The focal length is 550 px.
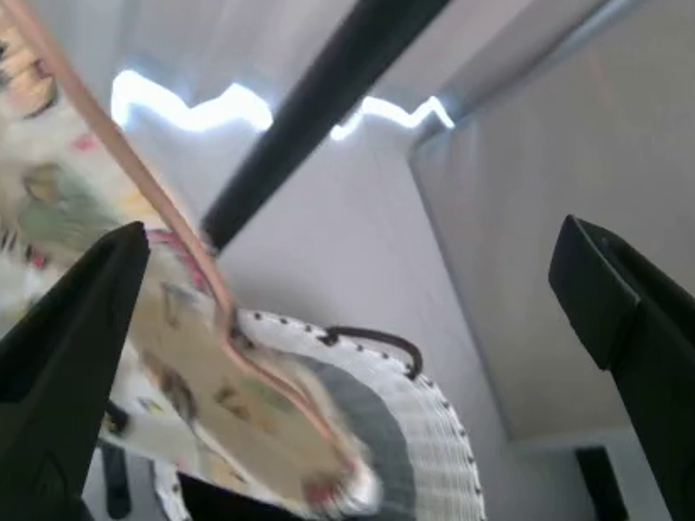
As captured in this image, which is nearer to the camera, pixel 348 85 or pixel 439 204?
pixel 348 85

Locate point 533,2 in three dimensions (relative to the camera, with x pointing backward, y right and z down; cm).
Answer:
(-122.6, 41.2, -57.4)

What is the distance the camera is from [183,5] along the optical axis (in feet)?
3.25

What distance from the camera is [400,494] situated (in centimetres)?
88.6

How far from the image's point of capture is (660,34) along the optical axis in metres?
1.05

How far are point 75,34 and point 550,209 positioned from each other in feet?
3.47

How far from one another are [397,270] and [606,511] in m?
0.80

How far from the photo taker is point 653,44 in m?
1.06

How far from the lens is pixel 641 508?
135.4cm

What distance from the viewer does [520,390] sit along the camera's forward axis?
4.665 ft

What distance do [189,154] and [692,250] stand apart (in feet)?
3.50

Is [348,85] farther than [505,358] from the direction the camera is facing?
No

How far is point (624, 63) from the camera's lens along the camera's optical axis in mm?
1111

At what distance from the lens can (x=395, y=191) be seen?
5.064 feet

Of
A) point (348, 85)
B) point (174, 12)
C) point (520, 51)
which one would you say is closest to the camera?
point (348, 85)

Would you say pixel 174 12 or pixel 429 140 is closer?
pixel 174 12

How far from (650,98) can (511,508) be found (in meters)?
1.02

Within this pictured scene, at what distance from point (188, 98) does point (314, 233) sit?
44.6 cm

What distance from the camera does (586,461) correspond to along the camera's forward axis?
1457mm

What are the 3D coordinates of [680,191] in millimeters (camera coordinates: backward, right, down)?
(-1071, 628, -132)

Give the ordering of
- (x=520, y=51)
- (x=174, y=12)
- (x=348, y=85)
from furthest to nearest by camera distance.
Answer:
(x=520, y=51) → (x=174, y=12) → (x=348, y=85)

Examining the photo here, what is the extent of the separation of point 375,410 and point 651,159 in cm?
73.1

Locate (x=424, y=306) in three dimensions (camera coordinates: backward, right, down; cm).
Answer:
(-149.7, 20.3, 12.2)
